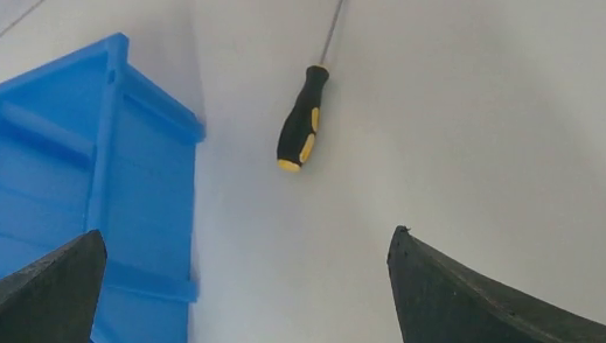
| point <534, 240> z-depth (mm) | 292 |
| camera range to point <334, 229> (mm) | 341 |
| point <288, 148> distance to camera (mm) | 356 |
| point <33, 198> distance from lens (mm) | 406 |
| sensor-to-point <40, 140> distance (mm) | 425 |
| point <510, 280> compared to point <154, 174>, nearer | point <510, 280> |
